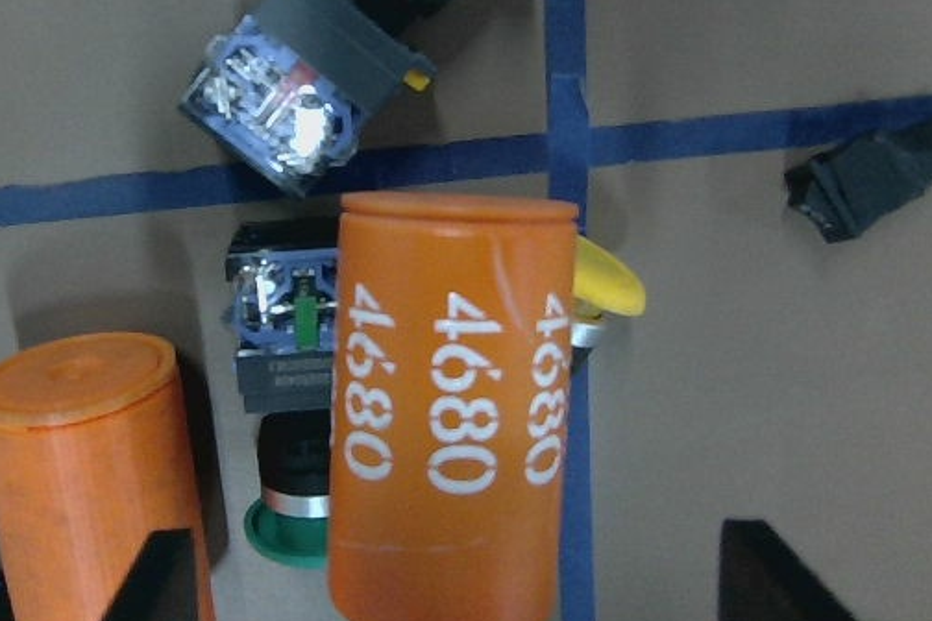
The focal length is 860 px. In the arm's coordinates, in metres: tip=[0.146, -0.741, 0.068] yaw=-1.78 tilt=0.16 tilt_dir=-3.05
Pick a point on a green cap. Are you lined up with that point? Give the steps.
Green cap: at (282, 535)
Going straight down, the gripper lands at: (450, 542)
Error right in the picture ≈ -0.035 m
Error up in the picture ≈ -0.023 m
Picture right, in the arm's axes = (cos(yaw), sin(yaw)) = (cos(-1.78), sin(-1.78)) = (-0.208, -0.978)
Picture up, in the arm's axes = (-sin(yaw), cos(yaw)) = (0.978, -0.208)
Move = error right × picture right + error up × picture up = -0.035 × (-0.208, -0.978) + (-0.023) × (0.978, -0.208) = (-0.015, 0.039) m
Target = tip + move = (0.146, -0.741) + (-0.015, 0.039) = (0.131, -0.702) m
Length of the move = √((-0.015)² + 0.039²) = 0.042 m
Lined up (within 0.02 m)? 0.042 ≥ 0.02, so no
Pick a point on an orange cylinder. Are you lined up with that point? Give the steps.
Orange cylinder: at (452, 438)
Going straight down, the gripper lands at: (450, 542)
Error right in the picture ≈ -0.001 m
Error up in the picture ≈ 0.028 m
Picture right, in the arm's axes = (cos(yaw), sin(yaw)) = (cos(-1.78), sin(-1.78)) = (-0.208, -0.978)
Picture up, in the arm's axes = (-sin(yaw), cos(yaw)) = (0.978, -0.208)
Move = error right × picture right + error up × picture up = -0.001 × (-0.208, -0.978) + 0.028 × (0.978, -0.208) = (0.028, -0.005) m
Target = tip + move = (0.146, -0.741) + (0.028, -0.005) = (0.174, -0.746) m
Length of the move = √(0.028² + (-0.005)²) = 0.028 m
Lined up (within 0.02 m)? 0.028 ≥ 0.02, so no
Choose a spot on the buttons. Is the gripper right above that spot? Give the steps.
Buttons: at (317, 78)
Going straight down, the gripper lands at: (450, 542)
Error right in the picture ≈ -0.023 m
Error up in the picture ≈ 0.084 m
Picture right, in the arm's axes = (cos(yaw), sin(yaw)) = (cos(-1.78), sin(-1.78)) = (-0.208, -0.978)
Picture up, in the arm's axes = (-sin(yaw), cos(yaw)) = (0.978, -0.208)
Move = error right × picture right + error up × picture up = -0.023 × (-0.208, -0.978) + 0.084 × (0.978, -0.208) = (0.087, 0.005) m
Target = tip + move = (0.146, -0.741) + (0.087, 0.005) = (0.233, -0.736) m
Length of the move = √(0.087² + 0.005²) = 0.087 m
Lined up (within 0.02 m)? 0.087 ≥ 0.02, so no
